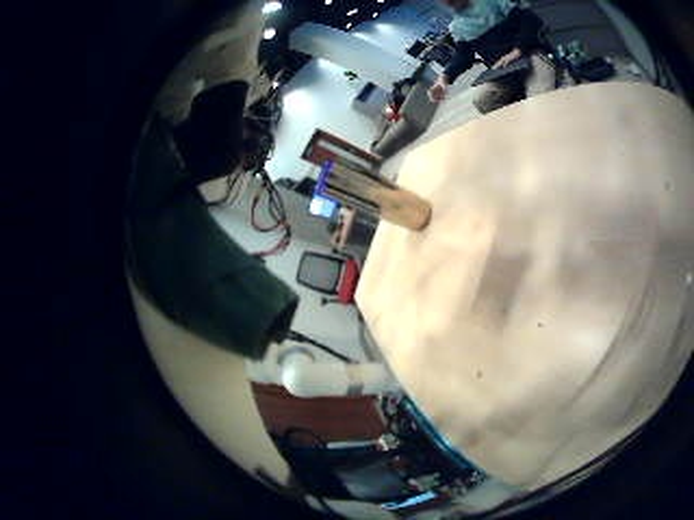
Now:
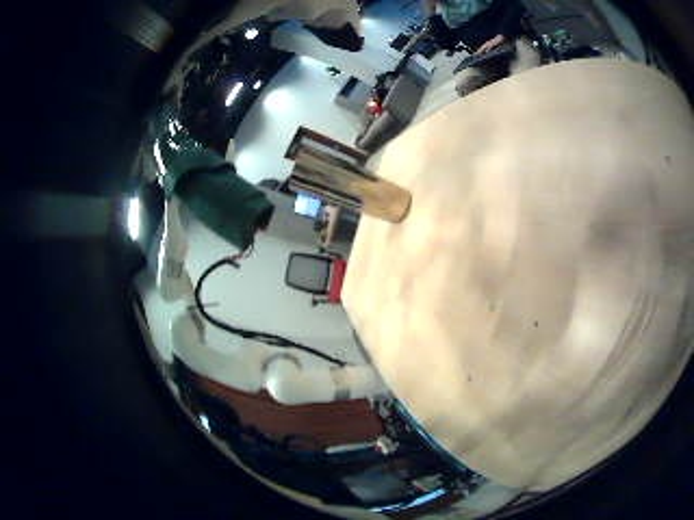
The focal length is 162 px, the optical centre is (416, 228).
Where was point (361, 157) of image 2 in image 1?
[376, 161]
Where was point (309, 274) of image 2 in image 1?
[320, 273]
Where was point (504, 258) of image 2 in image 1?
[516, 267]
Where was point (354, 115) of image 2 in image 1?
[371, 120]
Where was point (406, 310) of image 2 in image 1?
[422, 312]
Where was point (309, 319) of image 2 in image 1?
[318, 317]
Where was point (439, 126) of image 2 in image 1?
[458, 141]
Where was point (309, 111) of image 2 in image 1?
[326, 114]
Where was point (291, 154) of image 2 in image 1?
[308, 156]
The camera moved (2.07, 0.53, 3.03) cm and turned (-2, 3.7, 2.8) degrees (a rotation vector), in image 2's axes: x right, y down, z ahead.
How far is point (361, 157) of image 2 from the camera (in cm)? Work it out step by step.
Match in image 1: (376, 161)
Lens distortion: small
Corrected for the turn = (376, 161) rotated by (2, -3.7, -2.8) degrees = (360, 155)
Parallax in y = 155 − 157 = -2 px, too small to triangulate
Depth ≈ 358.0 cm
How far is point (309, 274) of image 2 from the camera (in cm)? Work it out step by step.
Match in image 1: (320, 273)
Lens distortion: too large to triangulate
Depth ≈ 156.1 cm
